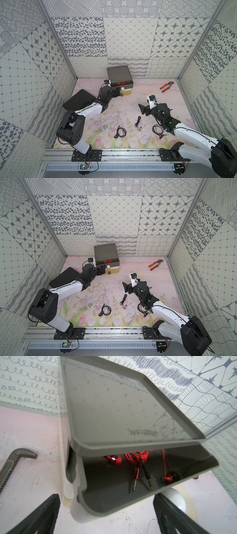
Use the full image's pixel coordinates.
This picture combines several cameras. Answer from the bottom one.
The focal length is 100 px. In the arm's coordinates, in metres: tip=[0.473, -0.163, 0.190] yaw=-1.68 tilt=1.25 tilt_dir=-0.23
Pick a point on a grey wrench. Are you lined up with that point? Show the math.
Grey wrench: at (5, 476)
Spot straight below the gripper: (80, 523)
Offset right in the picture ≈ -0.168 m
Offset up in the picture ≈ 0.065 m
Picture right, in the arm's axes = (cos(yaw), sin(yaw)) = (cos(-1.68), sin(-1.68)) = (-0.109, -0.994)
Picture up, in the arm's axes = (-sin(yaw), cos(yaw)) = (0.994, -0.109)
Move = offset right * picture right + offset up * picture up = -0.168 * (-0.109, -0.994) + 0.065 * (0.994, -0.109) = (0.083, 0.160) m
Goal = tip + move = (0.473, -0.163) + (0.083, 0.160) = (0.556, -0.003) m
Length of the move = sqrt(0.083^2 + 0.160^2) = 0.180 m
Lined up (within 0.02 m)? 0.180 >= 0.02, so no
